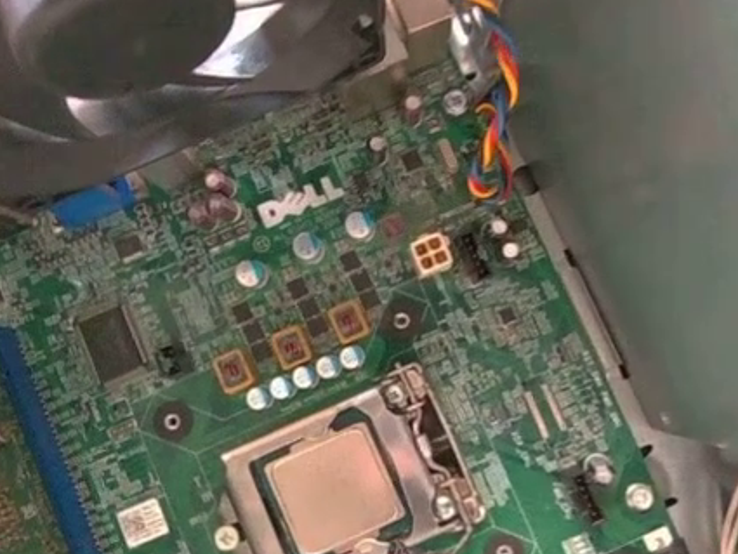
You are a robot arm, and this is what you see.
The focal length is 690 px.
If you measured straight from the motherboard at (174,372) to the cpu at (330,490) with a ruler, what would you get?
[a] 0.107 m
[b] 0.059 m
b
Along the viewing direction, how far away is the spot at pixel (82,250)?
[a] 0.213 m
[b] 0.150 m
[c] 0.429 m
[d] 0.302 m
a
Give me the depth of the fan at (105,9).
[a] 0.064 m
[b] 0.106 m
b
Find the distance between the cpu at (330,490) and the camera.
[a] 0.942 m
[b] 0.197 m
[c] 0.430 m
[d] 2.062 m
b
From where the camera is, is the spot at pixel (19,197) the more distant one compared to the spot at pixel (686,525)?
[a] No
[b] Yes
a
